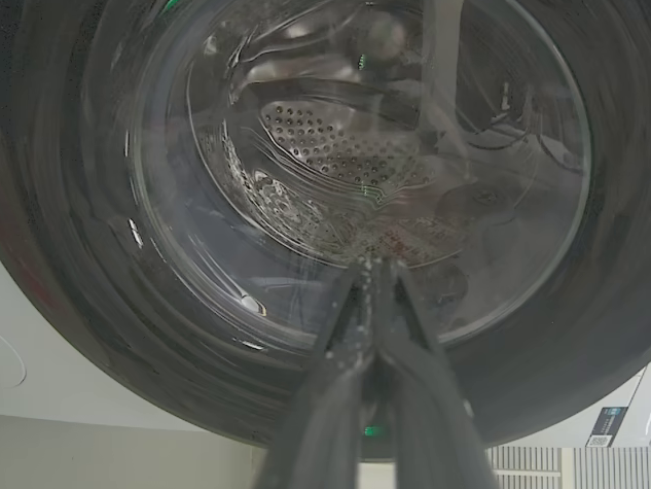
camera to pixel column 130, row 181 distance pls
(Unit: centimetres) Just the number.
36.8

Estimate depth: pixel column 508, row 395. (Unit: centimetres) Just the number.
39.5

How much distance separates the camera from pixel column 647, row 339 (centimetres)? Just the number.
32.8

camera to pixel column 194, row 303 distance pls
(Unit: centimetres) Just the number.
40.5

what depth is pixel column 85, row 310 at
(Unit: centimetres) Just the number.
39.1

